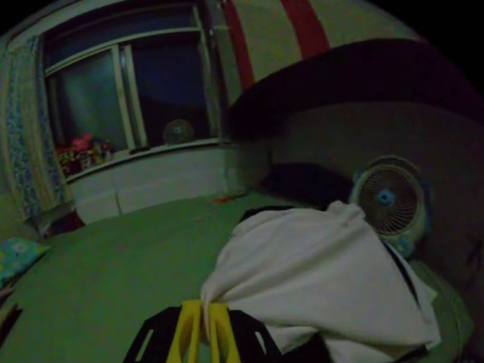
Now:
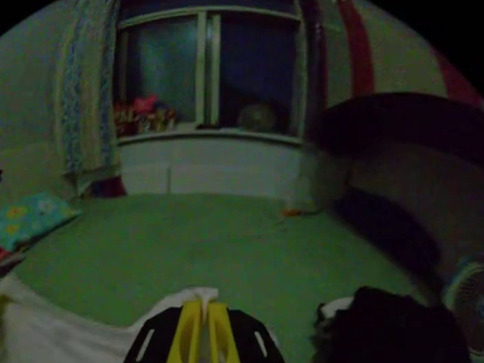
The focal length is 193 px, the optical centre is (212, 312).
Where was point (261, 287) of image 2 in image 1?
[188, 250]
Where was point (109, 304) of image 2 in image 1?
[81, 289]
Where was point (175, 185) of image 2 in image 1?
[124, 207]
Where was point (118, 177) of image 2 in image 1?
[74, 212]
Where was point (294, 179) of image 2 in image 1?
[224, 172]
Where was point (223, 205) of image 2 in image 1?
[164, 211]
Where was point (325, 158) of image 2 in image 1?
[245, 146]
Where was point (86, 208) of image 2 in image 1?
[52, 243]
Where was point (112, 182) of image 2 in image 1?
[70, 217]
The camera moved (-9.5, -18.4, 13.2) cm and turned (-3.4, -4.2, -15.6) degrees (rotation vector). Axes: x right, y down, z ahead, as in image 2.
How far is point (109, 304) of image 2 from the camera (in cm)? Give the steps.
Same point in image 1: (81, 289)
Lens distortion: too large to triangulate
Estimated depth: about 40.6 cm
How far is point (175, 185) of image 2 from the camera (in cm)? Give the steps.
Same point in image 1: (124, 207)
Lens distortion: too large to triangulate
Estimated depth: about 125.3 cm
